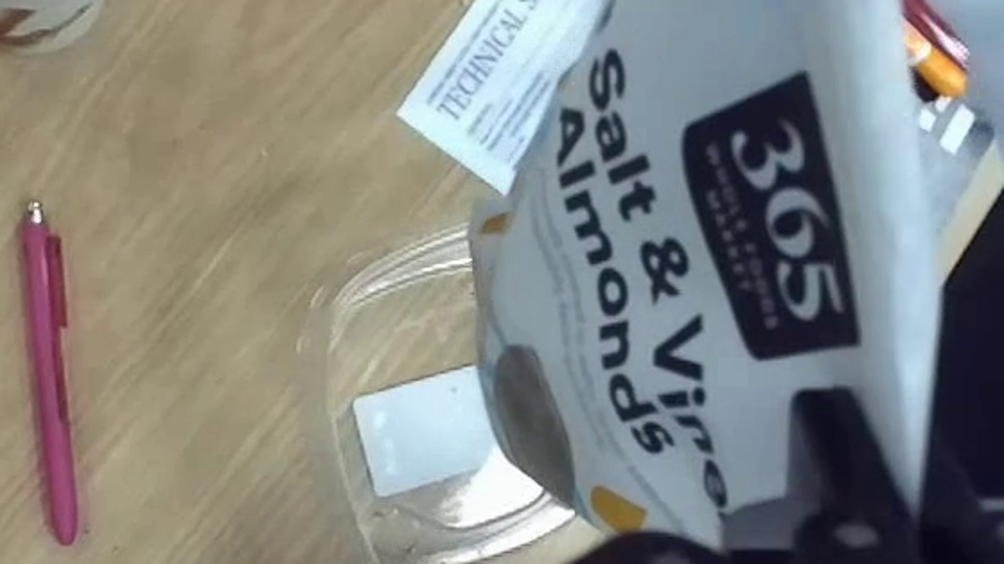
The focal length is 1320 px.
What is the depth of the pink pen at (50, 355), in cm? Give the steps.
Real span ≈ 14.1 cm
Opposite edges: (37, 201), (66, 545)
Apparent span = √((66 - 37)² + (545 - 201)²) = 345 px
Distance from the camera = focal length · real span / apparent span = 1320 · 14.1 / 345 = 53.9 cm
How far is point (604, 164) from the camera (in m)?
0.19
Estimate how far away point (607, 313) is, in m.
0.20
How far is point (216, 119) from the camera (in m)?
0.57
